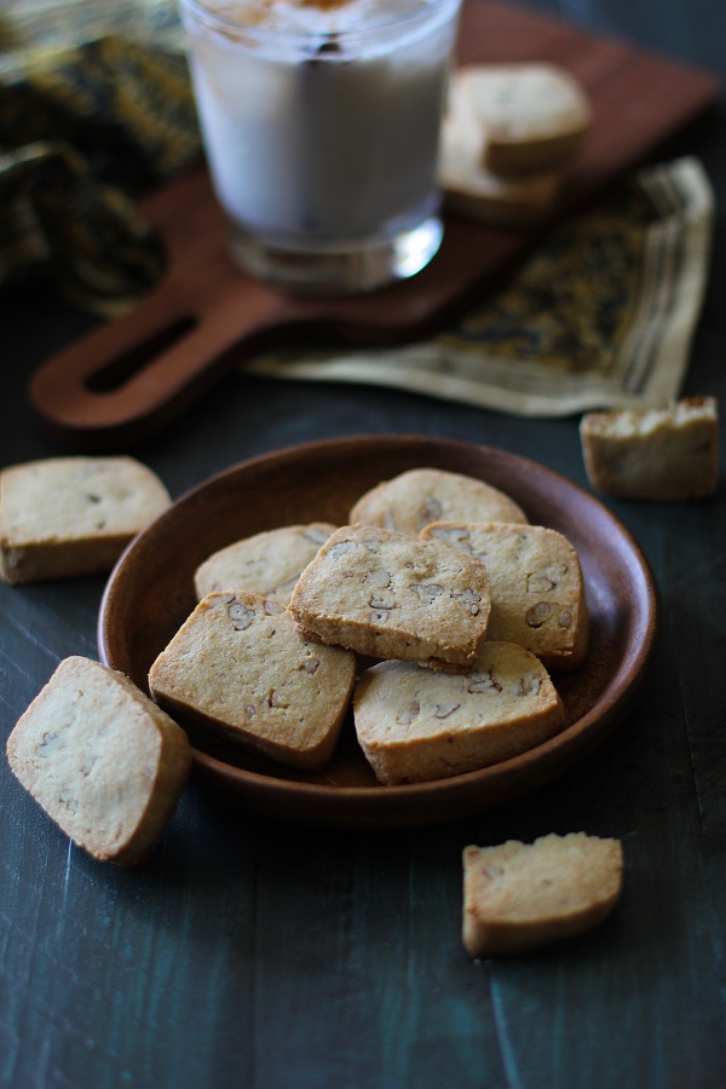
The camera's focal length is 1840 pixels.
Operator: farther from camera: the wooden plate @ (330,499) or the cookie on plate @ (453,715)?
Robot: wooden plate
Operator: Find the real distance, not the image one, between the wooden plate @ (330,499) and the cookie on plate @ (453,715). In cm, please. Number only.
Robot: 12.2
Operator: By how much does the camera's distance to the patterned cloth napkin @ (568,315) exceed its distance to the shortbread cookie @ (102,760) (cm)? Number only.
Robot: 20.1
